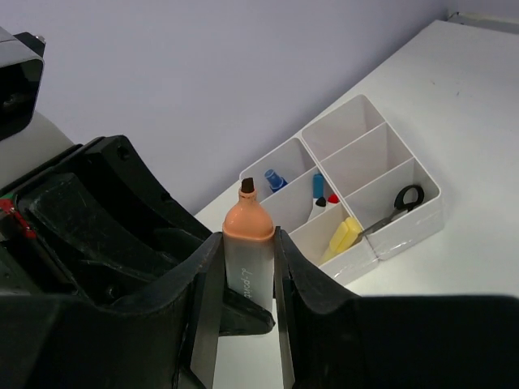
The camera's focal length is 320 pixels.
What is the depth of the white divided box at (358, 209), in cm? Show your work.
Actual span ≈ 19.1 cm
Edge pixels: (302, 130), (391, 256)
Span in pixels = √((391 − 302)² + (256 − 130)²) = 154 px
Depth = focal length × actual span / span in pixels = 320 × 19.1 / 154 = 39.7 cm
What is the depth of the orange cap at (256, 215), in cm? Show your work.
Actual span ≈ 1.8 cm
Edge pixels: (235, 205), (272, 223)
Span in pixels = √((272 − 235)² + (223 − 205)²) = 41 px
Depth = focal length × actual span / span in pixels = 320 × 1.8 / 41 = 14.0 cm
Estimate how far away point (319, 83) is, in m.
0.614
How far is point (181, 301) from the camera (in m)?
0.072
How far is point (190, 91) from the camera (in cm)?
53.2
